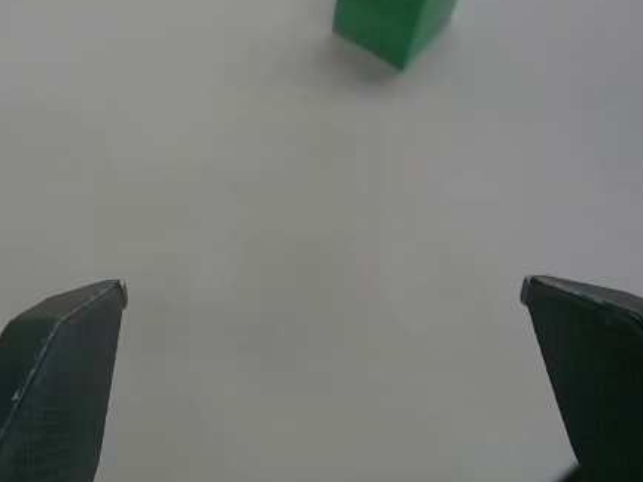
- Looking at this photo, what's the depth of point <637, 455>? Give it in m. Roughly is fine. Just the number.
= 0.07
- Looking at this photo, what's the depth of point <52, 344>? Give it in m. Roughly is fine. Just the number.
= 0.07
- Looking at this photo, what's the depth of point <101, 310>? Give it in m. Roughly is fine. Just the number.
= 0.08
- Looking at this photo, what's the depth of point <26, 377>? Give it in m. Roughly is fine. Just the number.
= 0.06
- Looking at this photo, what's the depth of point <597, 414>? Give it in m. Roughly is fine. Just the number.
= 0.08
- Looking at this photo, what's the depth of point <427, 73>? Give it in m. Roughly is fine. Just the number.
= 0.20
